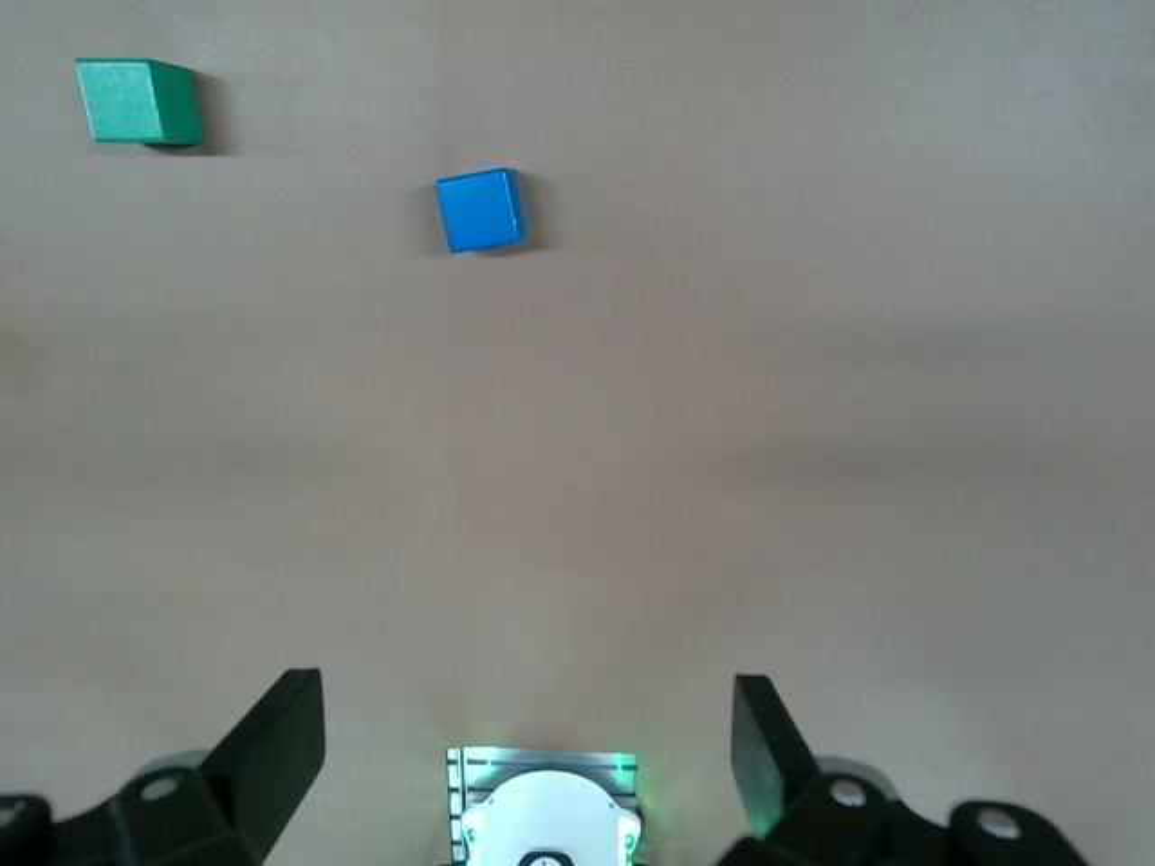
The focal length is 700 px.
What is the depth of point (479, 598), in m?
0.639
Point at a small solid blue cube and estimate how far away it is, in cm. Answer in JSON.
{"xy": [479, 202], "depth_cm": 47.4}
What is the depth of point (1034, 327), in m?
0.539
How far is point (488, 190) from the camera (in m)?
0.470
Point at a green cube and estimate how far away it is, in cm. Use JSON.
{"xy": [138, 100], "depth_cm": 45.2}
